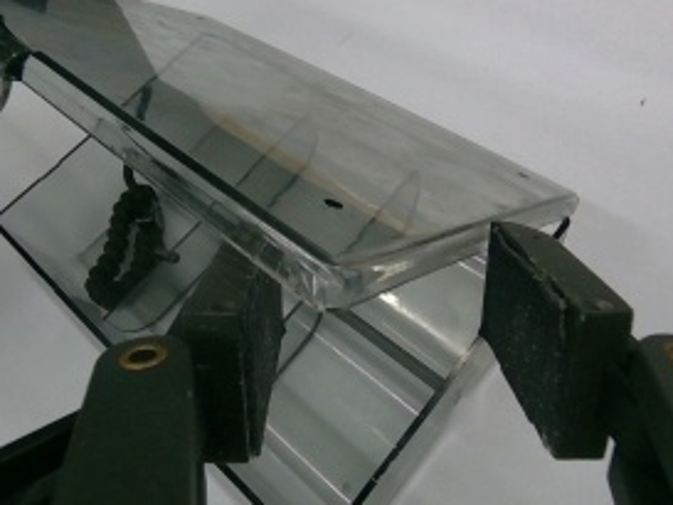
What's the 3D distance point x=18, y=474 to point x=375, y=82?
A) 35.6 cm
B) 24.3 cm
C) 16.6 cm
=> B) 24.3 cm
What's the 3D distance point x=77, y=171 to point x=131, y=203?
=> 2.6 cm.
What's the 3D distance point x=437, y=471 to point x=422, y=16?
A) 23.1 cm
B) 77.7 cm
C) 42.3 cm
=> A) 23.1 cm
Say the depth of point x=375, y=82.
A) 10.6 cm
B) 43.1 cm
C) 17.0 cm
D) 27.0 cm
=> D) 27.0 cm
Is point x=422, y=16 in excess of 20 cm from the lens?
A) No
B) Yes
=> B) Yes
what is distance of point x=131, y=203 to the camera
A) 141.0 cm
B) 78.6 cm
C) 43.8 cm
D) 24.4 cm
=> D) 24.4 cm
